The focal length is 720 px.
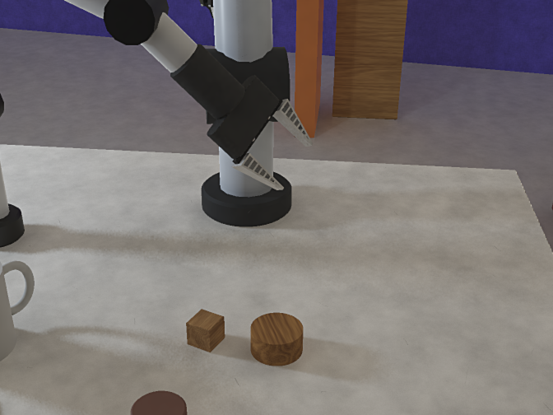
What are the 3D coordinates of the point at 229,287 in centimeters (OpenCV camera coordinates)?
(-5.7, 9.7, 87.1)

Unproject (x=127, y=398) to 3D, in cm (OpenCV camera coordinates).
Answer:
(-14.5, 18.6, 69.8)

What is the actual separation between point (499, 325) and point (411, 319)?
0.322 feet

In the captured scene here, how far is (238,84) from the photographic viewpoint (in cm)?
82.0

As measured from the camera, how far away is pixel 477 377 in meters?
0.73

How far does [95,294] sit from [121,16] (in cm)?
32.5

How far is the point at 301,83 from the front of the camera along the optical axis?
2810 mm

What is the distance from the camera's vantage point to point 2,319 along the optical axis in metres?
0.73

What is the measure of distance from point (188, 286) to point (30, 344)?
19.4 centimetres

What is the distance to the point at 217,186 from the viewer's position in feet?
3.41

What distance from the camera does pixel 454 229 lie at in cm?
100.5

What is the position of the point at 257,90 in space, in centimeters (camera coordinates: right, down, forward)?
(-2.3, -13.7, 84.1)

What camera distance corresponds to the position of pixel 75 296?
0.85 meters

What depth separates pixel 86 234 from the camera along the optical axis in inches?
38.74

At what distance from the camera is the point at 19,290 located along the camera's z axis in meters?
0.86
